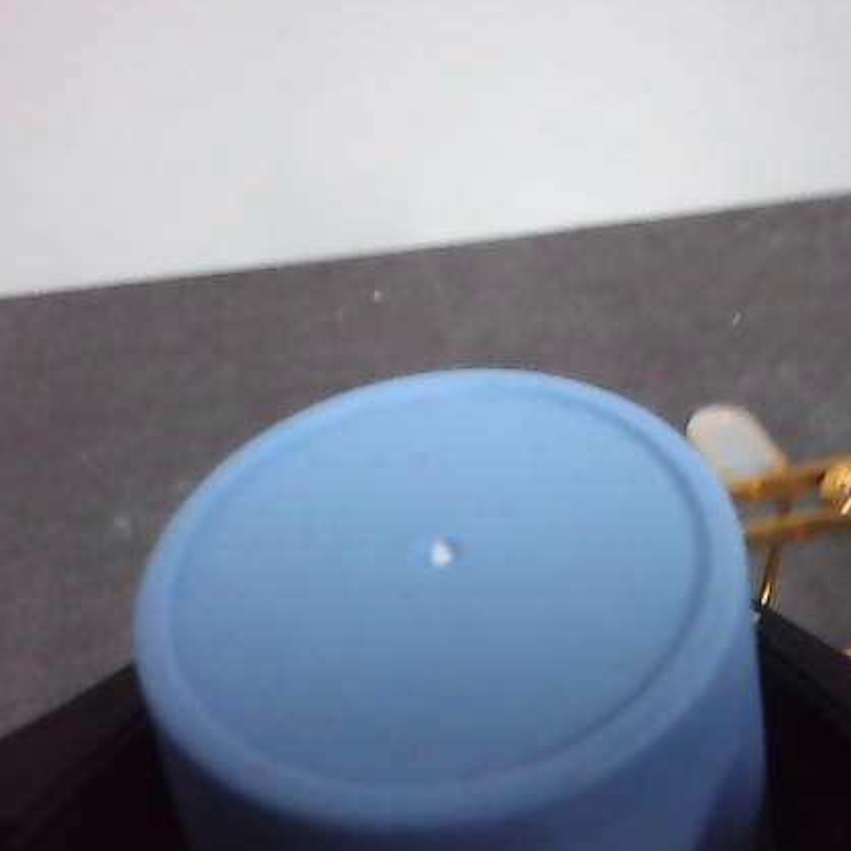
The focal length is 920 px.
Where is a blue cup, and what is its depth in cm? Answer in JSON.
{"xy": [446, 660], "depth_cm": 7.9}
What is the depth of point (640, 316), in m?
0.588
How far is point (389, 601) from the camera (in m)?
0.084
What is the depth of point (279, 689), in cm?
7.9
